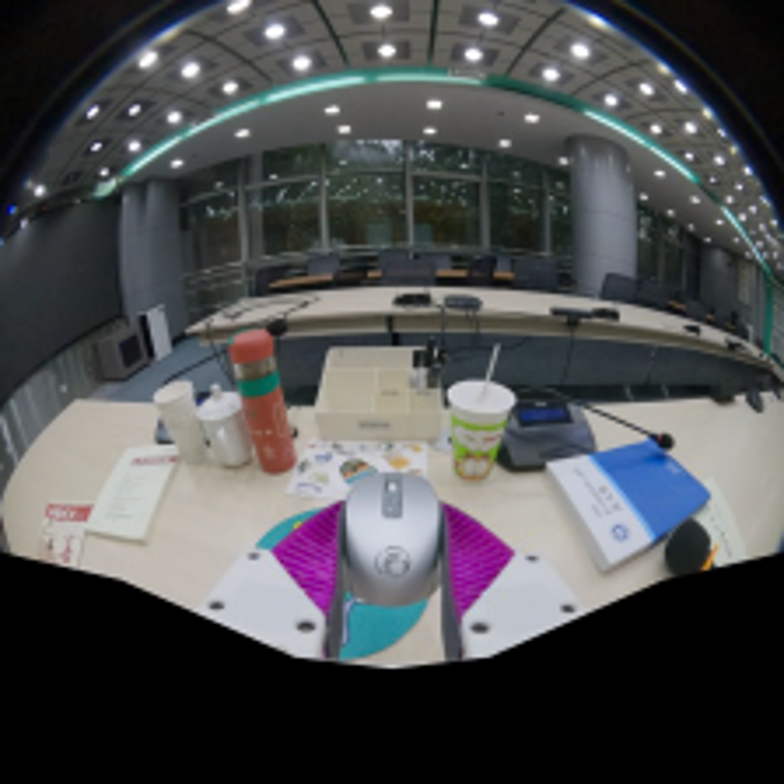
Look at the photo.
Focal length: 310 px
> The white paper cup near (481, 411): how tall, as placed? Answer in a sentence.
In this pose, the height of the white paper cup near (481, 411) is 0.136 m.
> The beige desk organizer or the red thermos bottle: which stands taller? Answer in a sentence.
Of the beige desk organizer and the red thermos bottle, the red thermos bottle is taller.
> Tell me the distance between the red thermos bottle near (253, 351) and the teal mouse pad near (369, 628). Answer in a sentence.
The distance from the red thermos bottle near (253, 351) to the teal mouse pad near (369, 628) is 0.363 m.
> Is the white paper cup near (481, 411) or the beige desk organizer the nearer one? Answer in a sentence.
Checking the white paper cup near (481, 411) against the beige desk organizer, the one with less depth is the white paper cup.
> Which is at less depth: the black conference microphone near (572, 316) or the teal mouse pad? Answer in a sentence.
Of the black conference microphone near (572, 316) and the teal mouse pad, the shallower in depth is the teal mouse pad.
